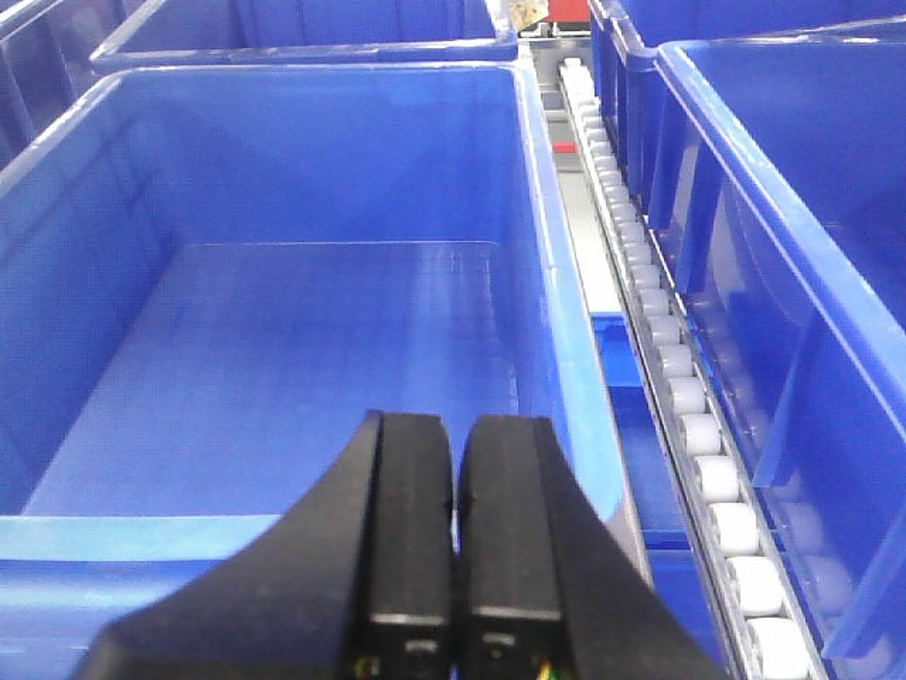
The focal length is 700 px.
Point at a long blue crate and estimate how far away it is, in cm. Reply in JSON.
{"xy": [171, 31], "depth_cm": 68.0}
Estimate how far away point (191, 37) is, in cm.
73.6
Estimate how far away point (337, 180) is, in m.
0.57
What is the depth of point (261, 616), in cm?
6.7
